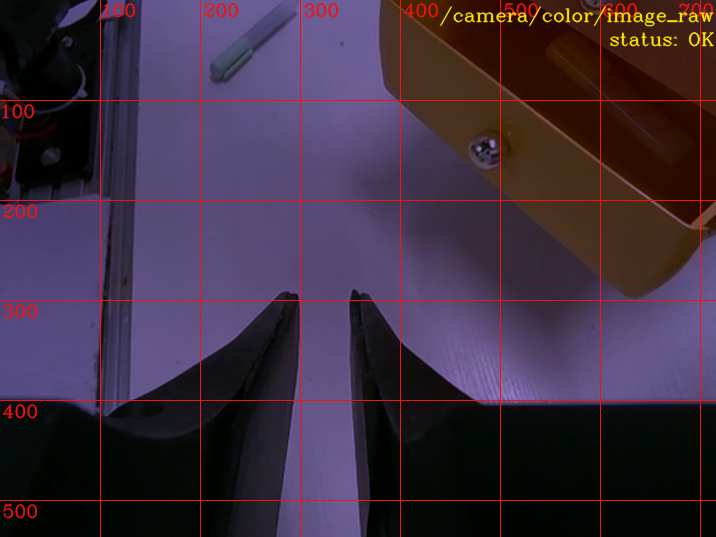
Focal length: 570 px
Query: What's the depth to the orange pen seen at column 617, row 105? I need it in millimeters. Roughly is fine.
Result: Approx. 359 millimetres
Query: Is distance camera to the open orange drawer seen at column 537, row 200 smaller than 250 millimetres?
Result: No
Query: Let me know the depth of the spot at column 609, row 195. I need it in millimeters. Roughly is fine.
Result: Approx. 279 millimetres
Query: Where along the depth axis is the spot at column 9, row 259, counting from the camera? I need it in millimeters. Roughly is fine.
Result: Approx. 480 millimetres
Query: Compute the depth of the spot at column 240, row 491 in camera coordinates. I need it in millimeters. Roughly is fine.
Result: Approx. 67 millimetres
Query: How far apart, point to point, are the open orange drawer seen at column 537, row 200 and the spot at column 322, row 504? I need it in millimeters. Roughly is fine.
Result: Approx. 238 millimetres
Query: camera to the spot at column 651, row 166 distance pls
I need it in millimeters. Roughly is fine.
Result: Approx. 349 millimetres
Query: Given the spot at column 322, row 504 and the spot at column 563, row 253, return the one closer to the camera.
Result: The spot at column 322, row 504
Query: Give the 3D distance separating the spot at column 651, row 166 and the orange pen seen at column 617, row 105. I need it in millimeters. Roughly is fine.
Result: Approx. 45 millimetres
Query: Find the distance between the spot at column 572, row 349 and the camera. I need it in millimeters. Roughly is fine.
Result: Approx. 409 millimetres
